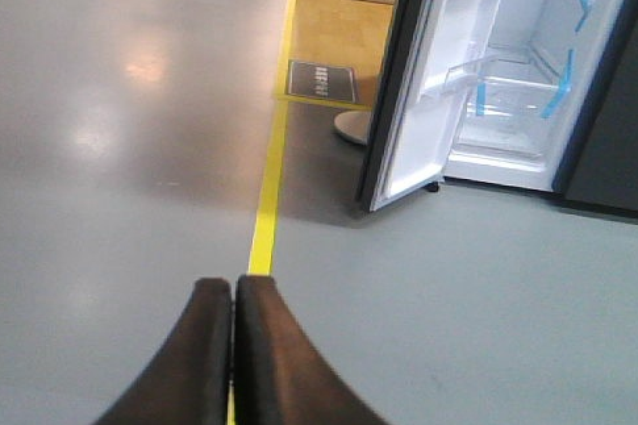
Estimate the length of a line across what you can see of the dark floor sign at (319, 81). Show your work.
Real size ≈ 29.1 cm
Edges: (288, 77), (355, 86)
Size in pixels = √((355 - 288)² + (86 - 77)²) = 68 px
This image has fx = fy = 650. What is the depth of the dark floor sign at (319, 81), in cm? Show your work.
Depth = focal length · real size / size in pixels = 650 · 29.1 / 68 = 278.2 cm
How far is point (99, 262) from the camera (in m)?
1.565
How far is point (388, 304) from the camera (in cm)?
152.7
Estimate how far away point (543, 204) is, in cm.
202.5
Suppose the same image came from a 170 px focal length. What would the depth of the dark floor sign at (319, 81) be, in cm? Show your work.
Depth = focal length · real size / size in pixels = 170 · 29.1 / 68 = 72.8 cm
